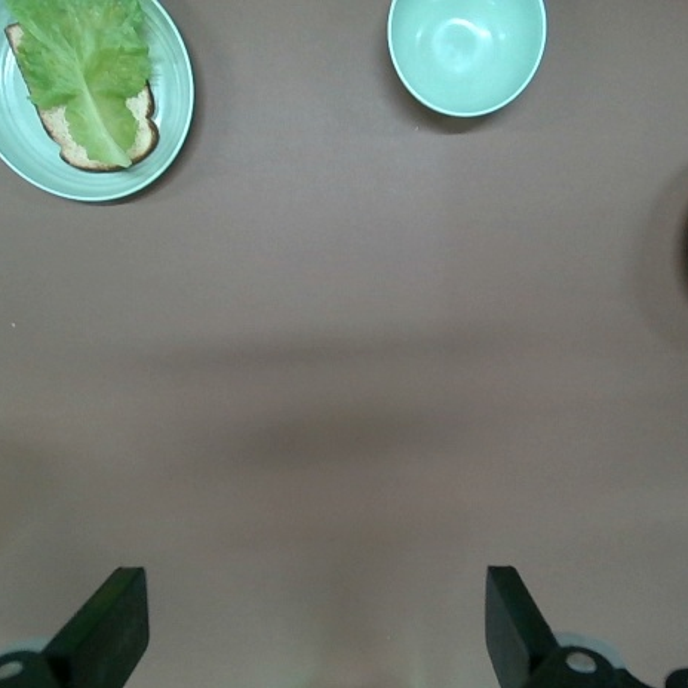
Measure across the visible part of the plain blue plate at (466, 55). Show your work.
True size ≈ 12.6 cm
Opposite edges: (392, 58), (540, 58)
Size in the image = 540 - 392 = 148 px
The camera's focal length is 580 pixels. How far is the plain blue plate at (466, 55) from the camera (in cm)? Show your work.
Distance = focal length × true size / size in the image = 580 × 12.6 / 148 = 49.4 cm
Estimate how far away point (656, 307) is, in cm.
59.3
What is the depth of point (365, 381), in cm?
60.2
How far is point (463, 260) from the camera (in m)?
0.575
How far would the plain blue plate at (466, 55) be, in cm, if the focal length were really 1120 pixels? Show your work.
Distance = focal length × true size / size in the image = 1120 × 12.6 / 148 = 95.4 cm
